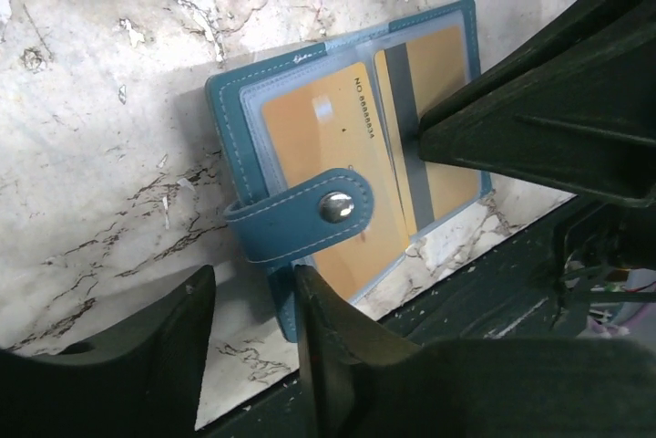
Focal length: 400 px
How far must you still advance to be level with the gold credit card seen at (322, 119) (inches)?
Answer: 1.6 in
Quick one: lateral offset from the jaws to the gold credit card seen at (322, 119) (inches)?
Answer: 1.0 in to the right
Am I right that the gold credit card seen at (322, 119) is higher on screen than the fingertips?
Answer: yes
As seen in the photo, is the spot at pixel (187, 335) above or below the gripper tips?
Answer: below
